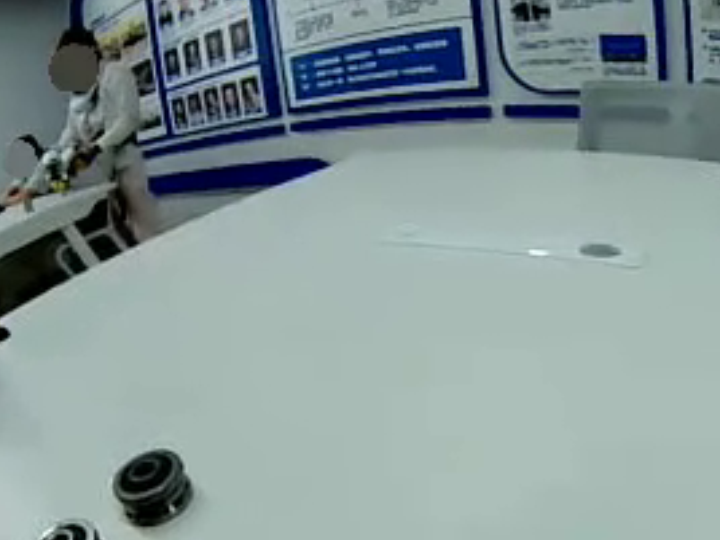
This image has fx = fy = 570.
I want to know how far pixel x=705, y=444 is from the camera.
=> Estimated at 9.3 in.
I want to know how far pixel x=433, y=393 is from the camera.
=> Estimated at 12.9 in.
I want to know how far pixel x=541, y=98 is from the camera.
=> Estimated at 85.6 in.
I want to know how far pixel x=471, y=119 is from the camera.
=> Estimated at 94.8 in.
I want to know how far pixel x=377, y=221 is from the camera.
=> Estimated at 28.2 in.
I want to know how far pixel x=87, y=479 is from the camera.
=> Estimated at 11.9 in.
